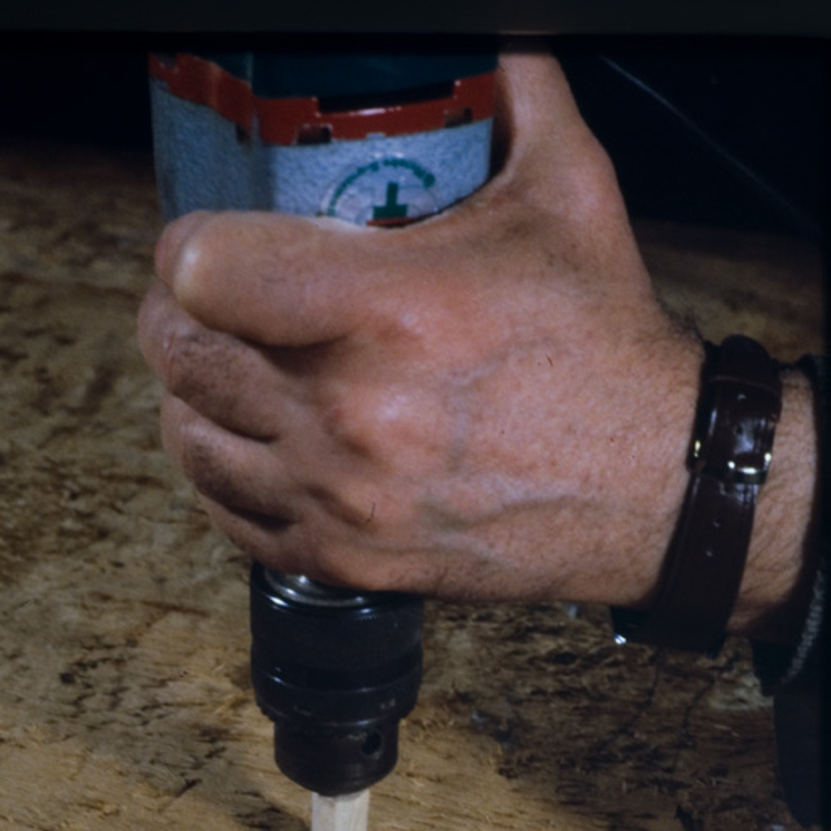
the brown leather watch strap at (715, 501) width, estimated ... 1.5 cm
